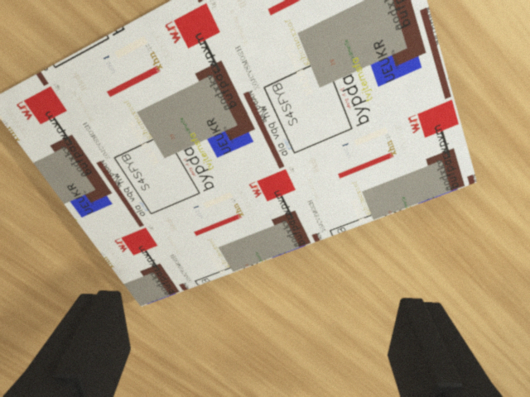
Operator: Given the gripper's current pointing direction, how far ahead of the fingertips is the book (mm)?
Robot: 108 millimeters
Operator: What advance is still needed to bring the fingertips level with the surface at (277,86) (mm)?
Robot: 108 millimeters
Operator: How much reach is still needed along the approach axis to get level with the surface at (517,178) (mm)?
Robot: 116 millimeters
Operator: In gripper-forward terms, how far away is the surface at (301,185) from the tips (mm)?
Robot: 106 millimeters
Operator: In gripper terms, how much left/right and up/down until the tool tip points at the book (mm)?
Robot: 10 millimeters left, then 11 millimeters up
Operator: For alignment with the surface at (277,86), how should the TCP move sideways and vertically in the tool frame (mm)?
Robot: 6 millimeters right, then 32 millimeters up
